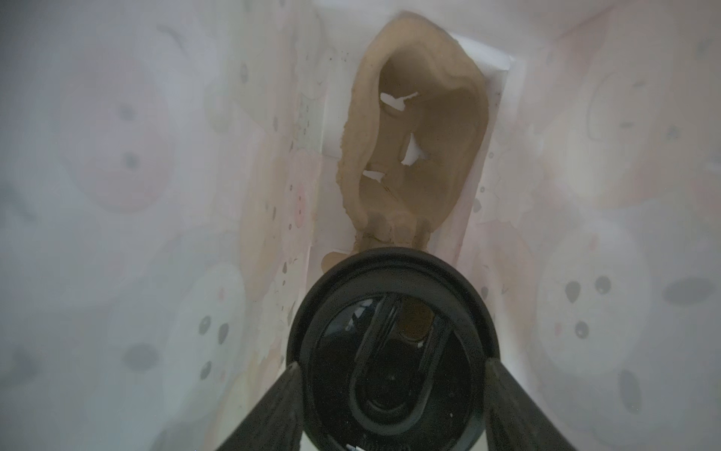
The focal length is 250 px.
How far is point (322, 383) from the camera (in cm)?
8.8
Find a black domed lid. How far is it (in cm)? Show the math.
Pixel: (414, 407)
Edge pixels: (287, 349), (498, 349)
Size in pixels = 498 - 287 = 211 px
Real size ≈ 7.5 cm
Distance = focal length * real size / size in pixels = 250 * 7.5 / 211 = 8.9 cm
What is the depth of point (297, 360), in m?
0.091
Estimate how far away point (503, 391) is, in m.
0.072
